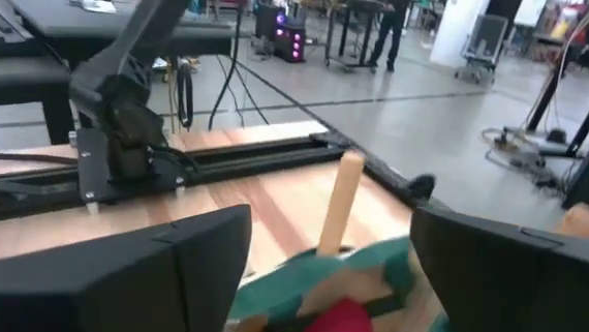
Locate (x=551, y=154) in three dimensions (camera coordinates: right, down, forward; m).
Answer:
(2.323, -0.103, 2.964)

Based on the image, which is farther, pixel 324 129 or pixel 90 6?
pixel 90 6

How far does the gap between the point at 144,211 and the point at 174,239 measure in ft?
1.350

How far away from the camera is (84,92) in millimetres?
384

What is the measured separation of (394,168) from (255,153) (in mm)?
2137

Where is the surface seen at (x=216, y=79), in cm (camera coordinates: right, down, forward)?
(-87.4, -97.6, 377.5)

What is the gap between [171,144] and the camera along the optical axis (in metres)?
0.593

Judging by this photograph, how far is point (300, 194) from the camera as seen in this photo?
20.28 inches

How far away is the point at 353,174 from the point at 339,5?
504.2cm

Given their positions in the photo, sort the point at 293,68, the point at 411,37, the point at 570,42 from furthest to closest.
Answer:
the point at 411,37
the point at 293,68
the point at 570,42

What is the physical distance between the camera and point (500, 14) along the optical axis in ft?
17.042

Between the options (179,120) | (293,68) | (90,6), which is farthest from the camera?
(293,68)

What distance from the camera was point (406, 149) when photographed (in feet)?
9.472

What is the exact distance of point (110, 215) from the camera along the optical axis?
420mm

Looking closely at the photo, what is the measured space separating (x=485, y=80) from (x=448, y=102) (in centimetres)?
166.8

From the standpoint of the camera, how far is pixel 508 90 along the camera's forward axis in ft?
16.691

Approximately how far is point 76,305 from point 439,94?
5024mm

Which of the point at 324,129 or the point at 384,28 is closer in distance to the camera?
the point at 324,129

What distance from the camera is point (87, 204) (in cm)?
41.1

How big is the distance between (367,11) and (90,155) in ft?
15.956

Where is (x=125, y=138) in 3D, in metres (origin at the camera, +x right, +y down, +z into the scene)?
(-0.207, -0.034, 0.414)

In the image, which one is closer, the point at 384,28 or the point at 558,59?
the point at 558,59

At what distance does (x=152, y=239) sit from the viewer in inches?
2.53
